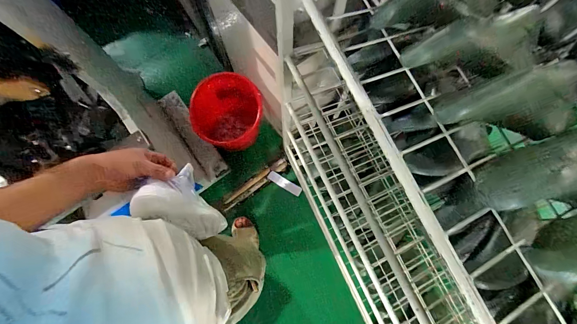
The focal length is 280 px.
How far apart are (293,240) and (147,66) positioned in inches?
54.90

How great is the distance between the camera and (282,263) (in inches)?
59.40

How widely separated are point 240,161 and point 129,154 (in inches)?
40.93

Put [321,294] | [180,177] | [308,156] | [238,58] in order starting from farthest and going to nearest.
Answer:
1. [238,58]
2. [321,294]
3. [308,156]
4. [180,177]

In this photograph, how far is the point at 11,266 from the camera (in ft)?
0.77

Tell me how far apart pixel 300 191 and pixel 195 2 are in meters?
1.07

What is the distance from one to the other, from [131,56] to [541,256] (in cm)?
200.1

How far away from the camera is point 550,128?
36.0cm

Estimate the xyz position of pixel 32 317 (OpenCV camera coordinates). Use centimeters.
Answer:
(-18.9, 11.5, 20.4)

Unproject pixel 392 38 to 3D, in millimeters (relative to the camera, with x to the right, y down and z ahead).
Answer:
(149, -177, 397)

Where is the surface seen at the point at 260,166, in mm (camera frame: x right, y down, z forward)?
(-157, 24, 1548)

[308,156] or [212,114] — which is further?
[212,114]

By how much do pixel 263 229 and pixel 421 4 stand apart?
135.2cm

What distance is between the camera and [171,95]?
1.44 meters

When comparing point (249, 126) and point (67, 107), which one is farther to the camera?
point (249, 126)

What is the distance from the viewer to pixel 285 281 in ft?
4.88

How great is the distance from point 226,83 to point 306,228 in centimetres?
85.6

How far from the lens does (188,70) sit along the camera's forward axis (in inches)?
69.19

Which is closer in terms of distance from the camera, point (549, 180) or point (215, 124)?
point (549, 180)

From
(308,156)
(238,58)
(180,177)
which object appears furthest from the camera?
(238,58)

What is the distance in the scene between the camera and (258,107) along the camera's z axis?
147.4 centimetres

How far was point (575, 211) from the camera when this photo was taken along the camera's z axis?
0.35m

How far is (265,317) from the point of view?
1.43 m
